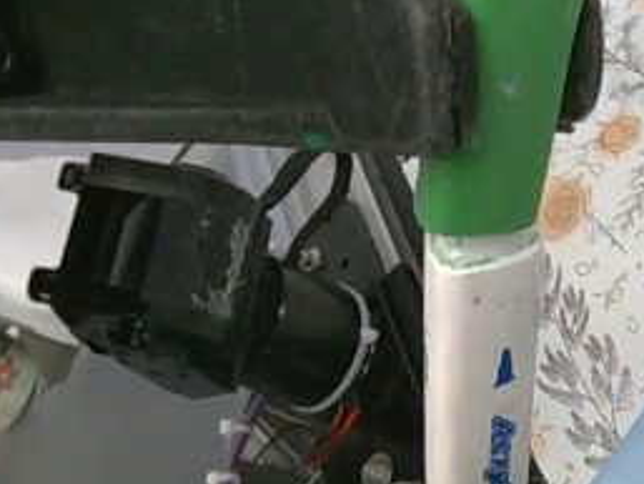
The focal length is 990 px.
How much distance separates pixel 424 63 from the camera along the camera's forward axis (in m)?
0.086

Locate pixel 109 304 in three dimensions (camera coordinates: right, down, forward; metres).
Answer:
(-0.079, 0.025, 0.392)

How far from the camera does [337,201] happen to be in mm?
549

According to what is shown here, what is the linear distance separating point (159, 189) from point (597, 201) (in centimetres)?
17.5

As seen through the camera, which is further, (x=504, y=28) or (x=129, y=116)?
(x=129, y=116)

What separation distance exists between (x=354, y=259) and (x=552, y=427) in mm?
178

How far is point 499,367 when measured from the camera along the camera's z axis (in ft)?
0.344

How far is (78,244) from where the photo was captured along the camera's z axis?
40.0cm

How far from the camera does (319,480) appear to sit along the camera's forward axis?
18.47 inches

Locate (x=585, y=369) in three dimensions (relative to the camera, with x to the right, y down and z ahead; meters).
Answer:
(0.100, 0.048, 0.365)

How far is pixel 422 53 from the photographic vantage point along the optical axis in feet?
0.280

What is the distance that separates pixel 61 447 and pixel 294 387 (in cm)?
35.0

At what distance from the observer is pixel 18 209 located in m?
0.409

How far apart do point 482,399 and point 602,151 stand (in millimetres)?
320

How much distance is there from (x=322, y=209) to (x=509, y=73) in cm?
46.6

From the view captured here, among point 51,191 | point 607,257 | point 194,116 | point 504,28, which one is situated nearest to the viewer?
point 504,28

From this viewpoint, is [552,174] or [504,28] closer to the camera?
[504,28]

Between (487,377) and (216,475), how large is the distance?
17.65 inches

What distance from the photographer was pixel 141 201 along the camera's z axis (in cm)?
40.7

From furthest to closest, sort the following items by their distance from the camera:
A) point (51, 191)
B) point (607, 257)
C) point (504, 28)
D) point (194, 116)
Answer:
point (51, 191)
point (607, 257)
point (194, 116)
point (504, 28)

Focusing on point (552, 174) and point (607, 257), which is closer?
point (607, 257)

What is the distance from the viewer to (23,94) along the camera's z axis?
13.3cm

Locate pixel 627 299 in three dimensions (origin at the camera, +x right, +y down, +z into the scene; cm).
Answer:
(11.5, 2.1, 36.2)
